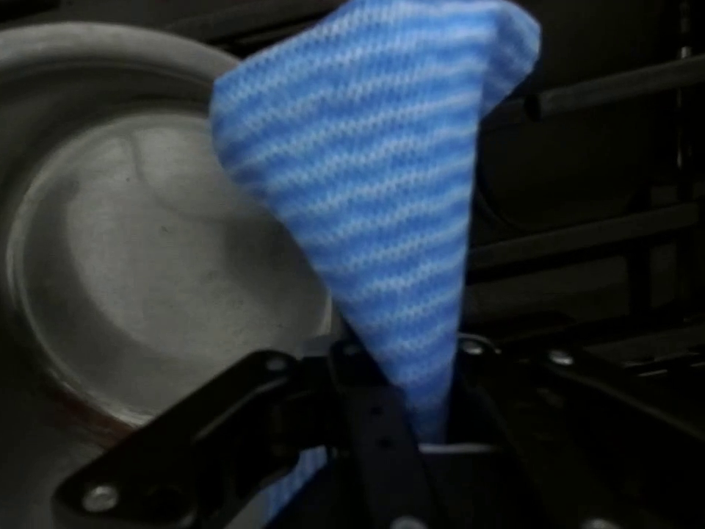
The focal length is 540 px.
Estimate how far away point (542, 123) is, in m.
0.211
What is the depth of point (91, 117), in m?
0.184
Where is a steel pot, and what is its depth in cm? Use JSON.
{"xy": [52, 272], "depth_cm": 20.9}
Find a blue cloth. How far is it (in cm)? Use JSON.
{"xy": [349, 109], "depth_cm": 10.7}
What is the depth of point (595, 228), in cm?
20.3
